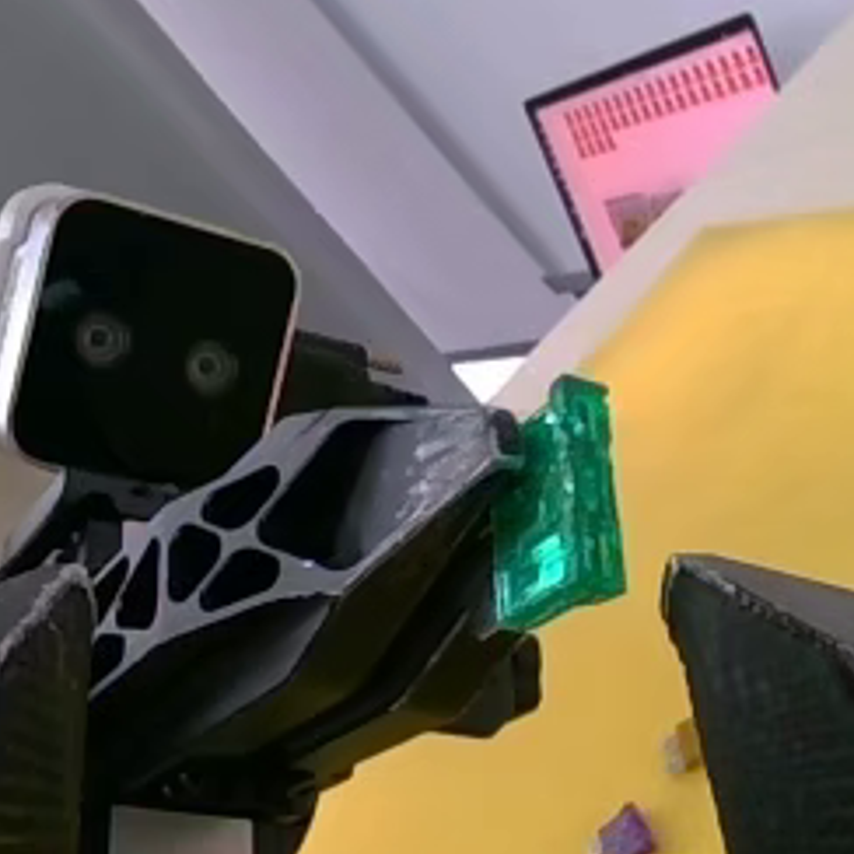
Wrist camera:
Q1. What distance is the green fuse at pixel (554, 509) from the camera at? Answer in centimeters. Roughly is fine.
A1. About 10 centimeters.

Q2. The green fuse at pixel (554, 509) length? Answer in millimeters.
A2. About 18 millimeters.

